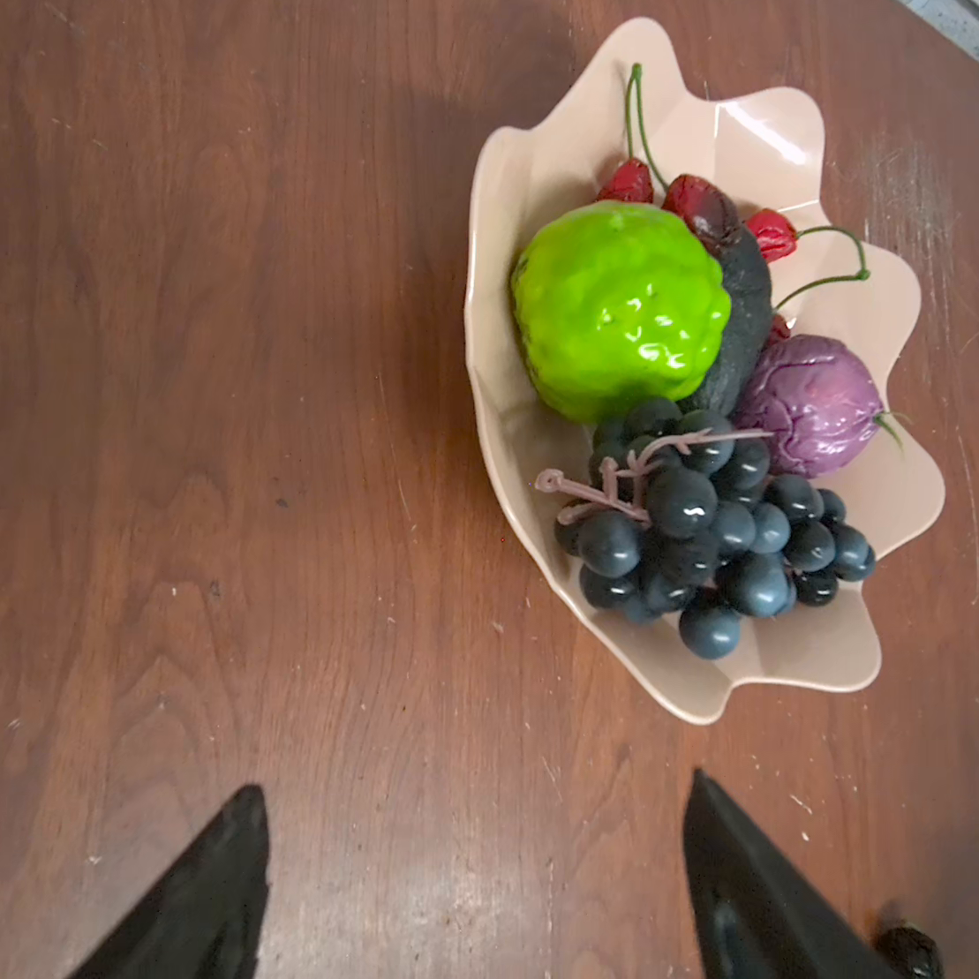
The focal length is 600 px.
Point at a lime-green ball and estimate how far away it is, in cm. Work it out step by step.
Pixel: (621, 300)
Edge pixels: (521, 334), (721, 276)
Apparent size = √((721 − 521)² + (334 − 276)²) = 208 px
True size ≈ 7.5 cm
Distance from the camera = focal length × true size ÷ apparent size = 600 × 7.5 ÷ 208 = 21.6 cm
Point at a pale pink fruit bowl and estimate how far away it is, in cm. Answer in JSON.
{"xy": [750, 142], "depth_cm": 29.3}
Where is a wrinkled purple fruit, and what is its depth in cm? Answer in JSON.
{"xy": [809, 395], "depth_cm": 25.3}
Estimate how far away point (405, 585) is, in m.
0.229
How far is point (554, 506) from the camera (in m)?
0.209
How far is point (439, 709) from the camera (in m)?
0.229
